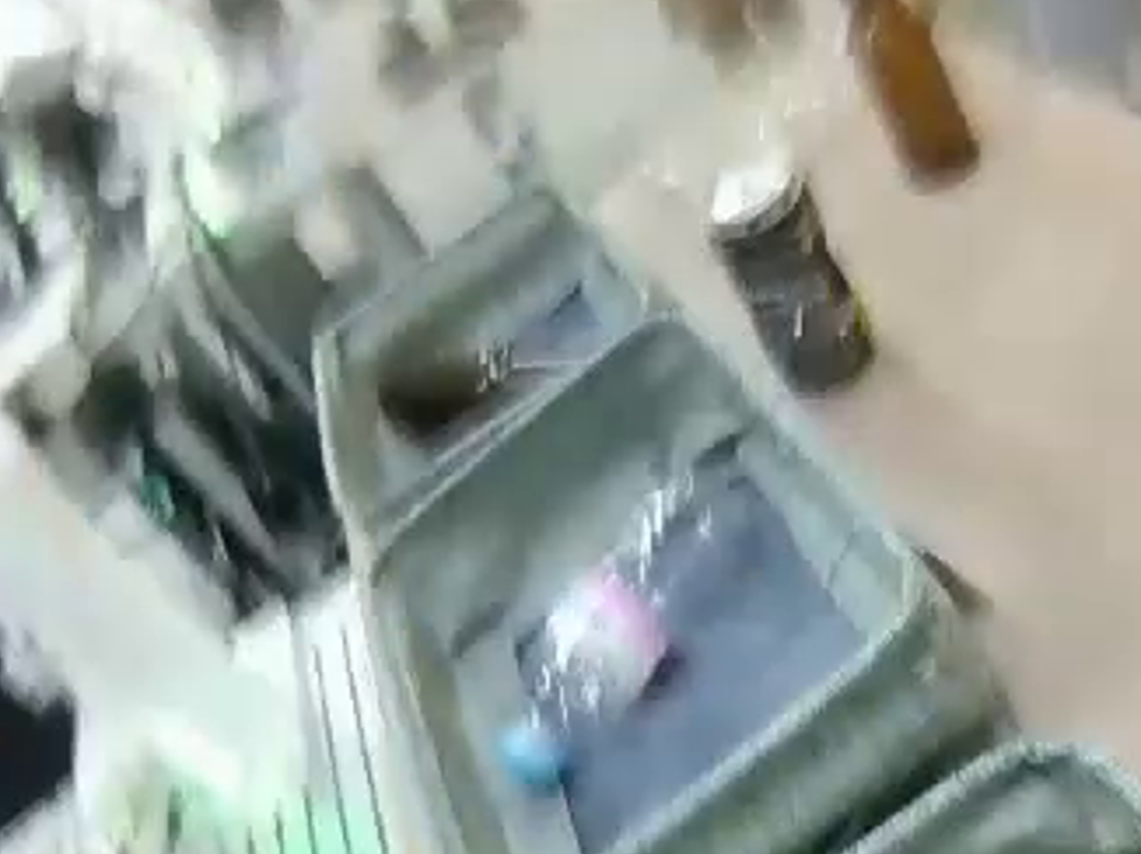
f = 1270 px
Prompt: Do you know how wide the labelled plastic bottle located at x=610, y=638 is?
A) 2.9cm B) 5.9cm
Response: B

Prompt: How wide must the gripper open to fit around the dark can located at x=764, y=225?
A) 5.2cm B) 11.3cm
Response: A

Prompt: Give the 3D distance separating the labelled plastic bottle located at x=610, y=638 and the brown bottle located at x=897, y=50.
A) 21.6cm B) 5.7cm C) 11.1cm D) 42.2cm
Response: D

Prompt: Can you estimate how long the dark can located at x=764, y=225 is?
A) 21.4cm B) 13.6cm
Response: B

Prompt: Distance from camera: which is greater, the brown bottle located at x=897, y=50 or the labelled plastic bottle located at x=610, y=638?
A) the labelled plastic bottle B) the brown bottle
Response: B

